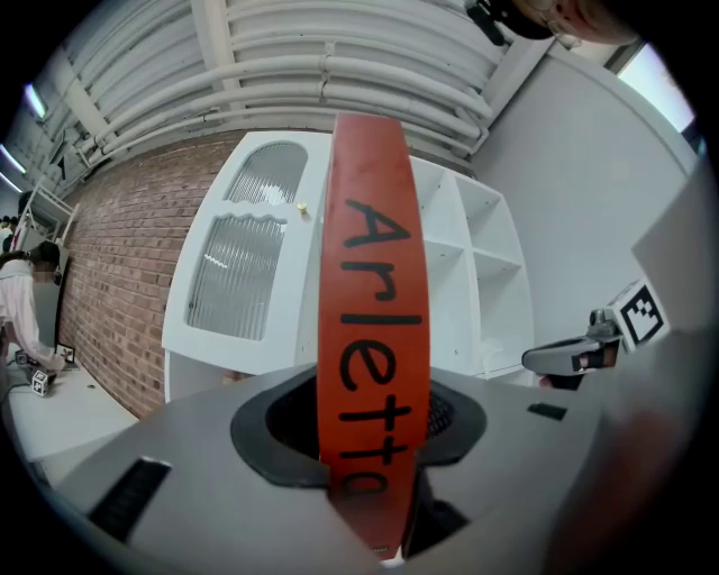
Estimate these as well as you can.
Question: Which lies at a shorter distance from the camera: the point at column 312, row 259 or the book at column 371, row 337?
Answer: book at column 371, row 337

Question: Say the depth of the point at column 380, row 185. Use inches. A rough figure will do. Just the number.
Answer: 3

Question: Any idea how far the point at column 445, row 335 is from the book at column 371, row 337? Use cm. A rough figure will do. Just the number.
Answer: 48

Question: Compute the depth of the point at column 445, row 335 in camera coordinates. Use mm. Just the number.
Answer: 453

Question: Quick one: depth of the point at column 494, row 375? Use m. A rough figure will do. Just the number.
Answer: 0.33

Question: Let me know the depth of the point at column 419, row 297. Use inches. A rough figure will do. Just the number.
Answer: 3

